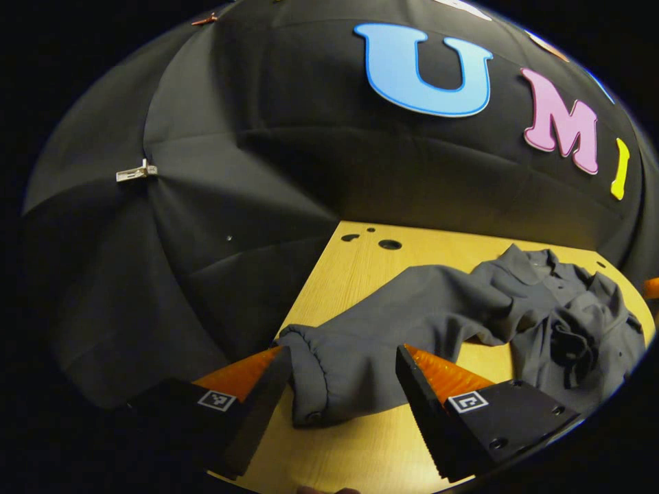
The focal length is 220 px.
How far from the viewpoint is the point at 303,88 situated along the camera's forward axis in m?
0.362

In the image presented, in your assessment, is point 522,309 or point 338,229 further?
point 338,229

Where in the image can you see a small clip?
(136, 171)

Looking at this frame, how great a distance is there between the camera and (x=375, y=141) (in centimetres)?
43.2

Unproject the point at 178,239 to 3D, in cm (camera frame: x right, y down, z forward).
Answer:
(-34.8, -2.1, 42.1)

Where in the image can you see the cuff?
(569, 343)

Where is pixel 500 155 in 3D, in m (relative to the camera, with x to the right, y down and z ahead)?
(0.406, -0.257, 0.365)

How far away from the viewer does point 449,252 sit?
1.490ft

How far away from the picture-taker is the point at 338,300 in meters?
0.320

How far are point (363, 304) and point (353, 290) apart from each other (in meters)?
0.074

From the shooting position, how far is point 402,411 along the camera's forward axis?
0.139 m

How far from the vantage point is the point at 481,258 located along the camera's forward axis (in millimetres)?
425

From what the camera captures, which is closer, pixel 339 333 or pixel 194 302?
pixel 339 333

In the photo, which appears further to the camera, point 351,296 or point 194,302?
point 194,302

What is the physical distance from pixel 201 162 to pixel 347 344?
1.667 ft

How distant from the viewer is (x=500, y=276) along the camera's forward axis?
0.321 metres

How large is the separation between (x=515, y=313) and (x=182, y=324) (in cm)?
63.8

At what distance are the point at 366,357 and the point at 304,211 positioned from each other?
0.458 m

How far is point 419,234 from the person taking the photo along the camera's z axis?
21.28 inches
